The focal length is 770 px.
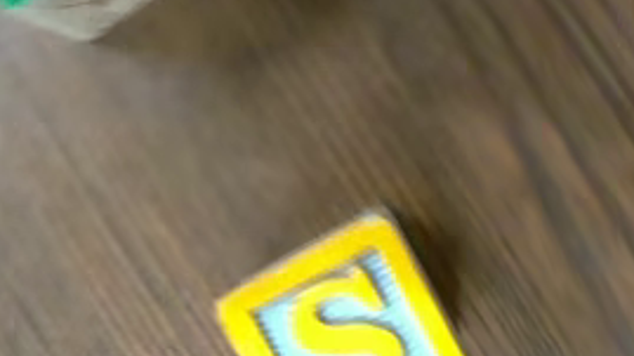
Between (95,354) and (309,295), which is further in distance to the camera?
(95,354)

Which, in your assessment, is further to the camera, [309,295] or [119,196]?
[119,196]

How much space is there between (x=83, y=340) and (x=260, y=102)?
6.1 cm

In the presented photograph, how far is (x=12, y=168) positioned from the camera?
157mm

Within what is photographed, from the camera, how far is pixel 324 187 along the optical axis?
0.491 feet

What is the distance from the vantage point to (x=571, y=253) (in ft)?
0.475

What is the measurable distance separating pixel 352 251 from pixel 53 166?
6.9cm

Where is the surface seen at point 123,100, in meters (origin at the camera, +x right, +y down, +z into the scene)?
(-0.039, -0.015, 0.154)

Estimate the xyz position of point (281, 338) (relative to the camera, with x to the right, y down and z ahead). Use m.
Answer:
(-0.006, 0.027, 0.127)

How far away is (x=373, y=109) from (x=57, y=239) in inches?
2.73

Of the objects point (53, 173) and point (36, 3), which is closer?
point (36, 3)

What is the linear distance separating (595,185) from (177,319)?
0.085m

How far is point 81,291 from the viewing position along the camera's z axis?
0.155m

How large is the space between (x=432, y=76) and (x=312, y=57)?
2.3 cm

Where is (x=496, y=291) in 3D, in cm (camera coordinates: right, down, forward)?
(3.4, 2.2, 14.6)

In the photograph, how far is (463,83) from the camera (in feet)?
0.483

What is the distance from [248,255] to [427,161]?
0.040 m

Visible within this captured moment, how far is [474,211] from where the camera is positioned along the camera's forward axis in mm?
147

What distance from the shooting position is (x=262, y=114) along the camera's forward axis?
0.151m

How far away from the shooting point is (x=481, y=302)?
146 mm

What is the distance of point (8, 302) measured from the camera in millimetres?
157
